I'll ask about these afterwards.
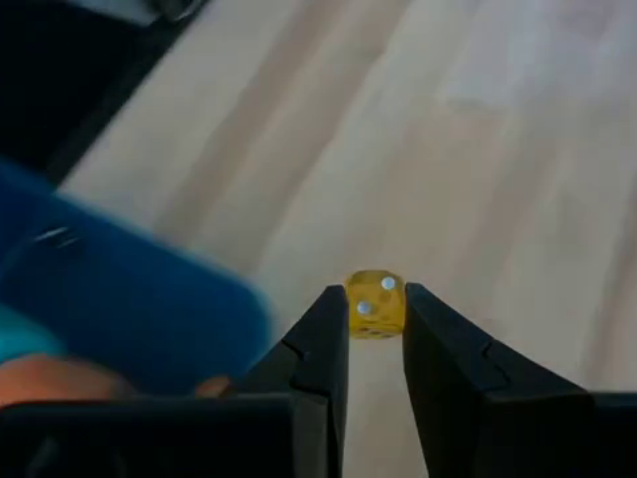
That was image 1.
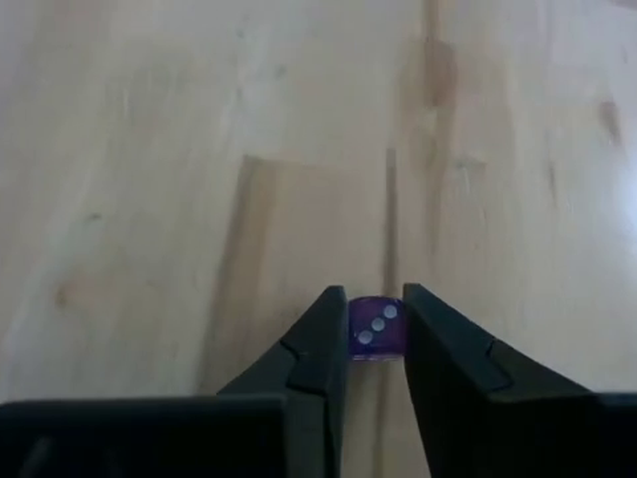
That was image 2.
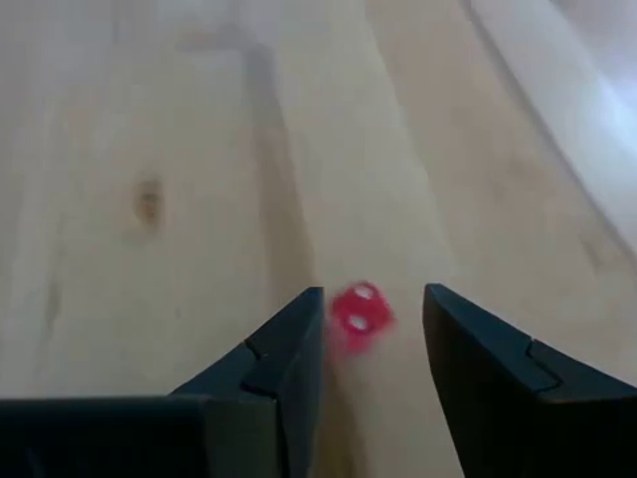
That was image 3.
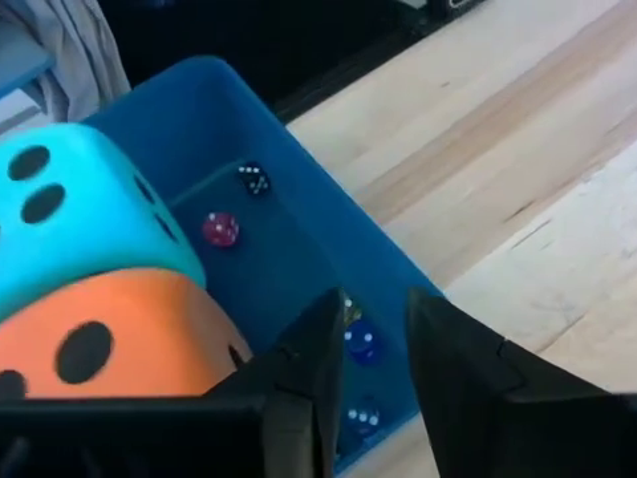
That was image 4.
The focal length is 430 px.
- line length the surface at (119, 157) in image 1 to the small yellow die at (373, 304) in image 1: 9.5 inches
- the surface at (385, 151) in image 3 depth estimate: 6.0 inches
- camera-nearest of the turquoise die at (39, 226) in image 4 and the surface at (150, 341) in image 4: the surface at (150, 341) in image 4
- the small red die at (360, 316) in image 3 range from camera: 4.7 inches
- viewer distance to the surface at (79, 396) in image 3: 4.7 inches
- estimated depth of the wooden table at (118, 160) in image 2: 4.8 inches
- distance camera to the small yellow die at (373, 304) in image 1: 3.9 inches
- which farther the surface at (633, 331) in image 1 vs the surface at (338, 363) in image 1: the surface at (633, 331) in image 1
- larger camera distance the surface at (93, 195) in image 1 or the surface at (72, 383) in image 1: the surface at (93, 195) in image 1
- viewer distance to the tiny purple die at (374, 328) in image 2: 3.9 inches
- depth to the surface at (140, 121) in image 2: 5.0 inches
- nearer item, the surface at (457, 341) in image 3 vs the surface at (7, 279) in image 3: the surface at (457, 341) in image 3
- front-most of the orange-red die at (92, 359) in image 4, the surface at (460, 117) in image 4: the orange-red die at (92, 359) in image 4
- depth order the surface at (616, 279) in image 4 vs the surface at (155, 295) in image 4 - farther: the surface at (616, 279) in image 4
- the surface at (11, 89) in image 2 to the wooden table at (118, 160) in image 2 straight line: 1.5 inches
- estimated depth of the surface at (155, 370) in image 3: 4.7 inches
